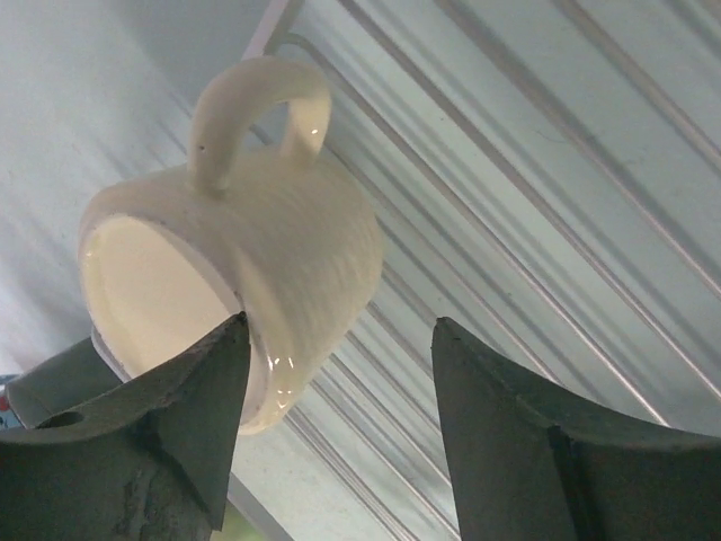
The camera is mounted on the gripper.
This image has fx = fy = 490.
The estimated distance from pixel (x=391, y=425) to the cream cup at (x=293, y=237) is 208 millimeters.
Out of pixel (x=287, y=348) and pixel (x=224, y=441), the one further from the camera is pixel (x=287, y=348).
By my estimate, the cream cup at (x=293, y=237) is 165 millimeters from the camera.
For pixel (x=391, y=425) versus pixel (x=526, y=256), closer to the camera is pixel (x=526, y=256).
From where the picture was taken, pixel (x=414, y=163) is about 238 millimeters away.
The distance from the camera to pixel (x=562, y=100) is 196 millimeters.
By my estimate, pixel (x=466, y=344) is 116 millimeters from the camera.
